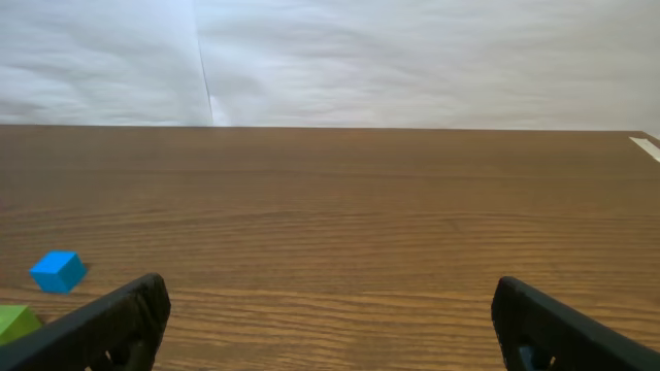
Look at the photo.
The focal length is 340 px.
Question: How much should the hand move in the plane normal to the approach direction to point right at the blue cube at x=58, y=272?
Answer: Left: 245mm, down: 134mm

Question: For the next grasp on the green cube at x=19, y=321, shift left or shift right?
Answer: Left

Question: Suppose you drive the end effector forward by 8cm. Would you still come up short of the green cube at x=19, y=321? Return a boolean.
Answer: True

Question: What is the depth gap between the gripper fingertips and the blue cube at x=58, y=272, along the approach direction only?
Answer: About 150mm

